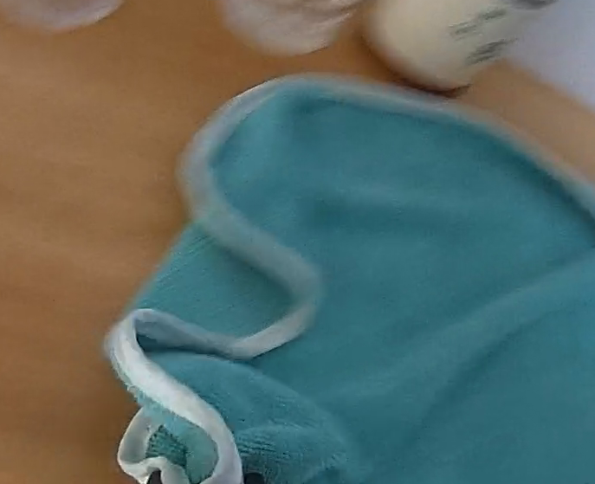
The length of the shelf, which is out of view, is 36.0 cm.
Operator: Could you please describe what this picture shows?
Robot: A teal cloth with a pale edging lies partly bunched up on a brown surface, with a few whitish objects partly visible along the top of the picture.
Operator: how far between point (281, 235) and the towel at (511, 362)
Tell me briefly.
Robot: Close to 11 cm.
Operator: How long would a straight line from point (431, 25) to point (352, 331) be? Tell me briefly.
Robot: Approximately 16 cm.
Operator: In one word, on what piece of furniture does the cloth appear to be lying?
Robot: Table
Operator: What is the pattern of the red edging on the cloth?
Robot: The edging is whitish, not red.
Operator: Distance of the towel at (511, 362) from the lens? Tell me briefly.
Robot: Roughly 26 cm.
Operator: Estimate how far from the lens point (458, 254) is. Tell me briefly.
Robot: Roughly 28 cm from the viewpoint.
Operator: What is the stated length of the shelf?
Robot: The stated length of the shelf is 36.0 cm.
